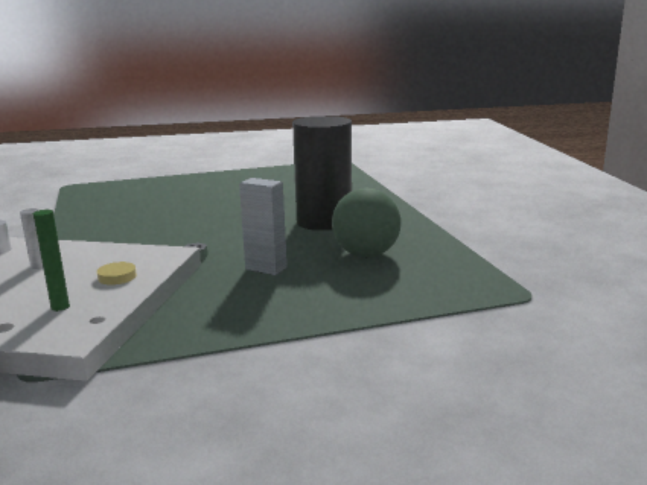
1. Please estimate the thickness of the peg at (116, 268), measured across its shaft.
25 mm
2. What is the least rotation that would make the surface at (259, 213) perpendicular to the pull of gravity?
90°
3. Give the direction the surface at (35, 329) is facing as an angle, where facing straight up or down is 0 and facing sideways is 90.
0°
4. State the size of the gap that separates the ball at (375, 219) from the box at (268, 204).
38 mm
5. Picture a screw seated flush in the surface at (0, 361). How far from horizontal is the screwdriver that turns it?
0°
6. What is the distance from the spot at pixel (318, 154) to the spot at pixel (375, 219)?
94 mm
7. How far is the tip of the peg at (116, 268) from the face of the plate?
6 mm
